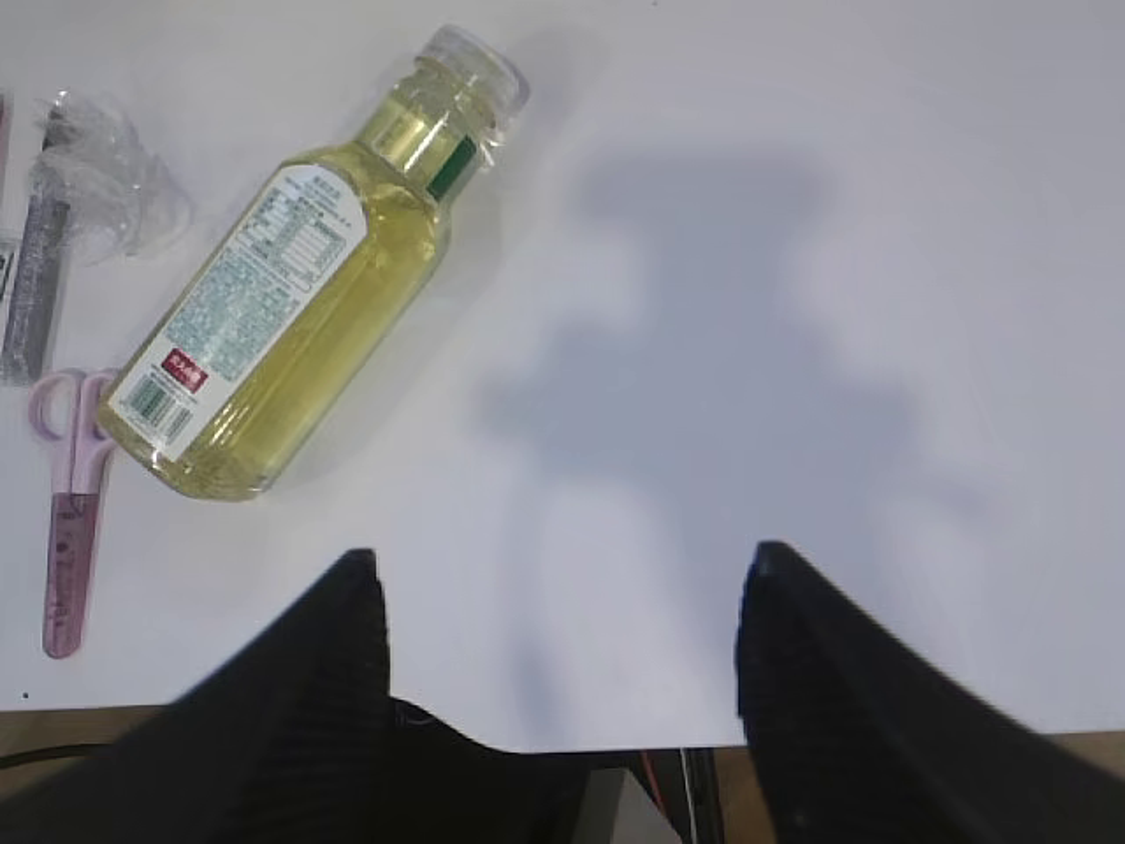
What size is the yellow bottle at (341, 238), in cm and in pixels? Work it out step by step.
Actual size ≈ 20.1 cm
Edges: (159, 475), (488, 49)
Size in the image = √((488 − 159)² + (475 − 49)²) = 538 px
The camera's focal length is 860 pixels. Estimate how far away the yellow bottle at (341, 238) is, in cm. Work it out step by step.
Depth = focal length × actual size ÷ size in the image = 860 × 20.1 ÷ 538 = 32.1 cm
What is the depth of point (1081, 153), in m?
0.337
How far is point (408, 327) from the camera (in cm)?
37.2
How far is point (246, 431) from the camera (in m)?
0.323
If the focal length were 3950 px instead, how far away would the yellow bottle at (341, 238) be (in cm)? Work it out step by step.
Depth = focal length × actual size ÷ size in the image = 3950 × 20.1 ÷ 538 = 147.6 cm
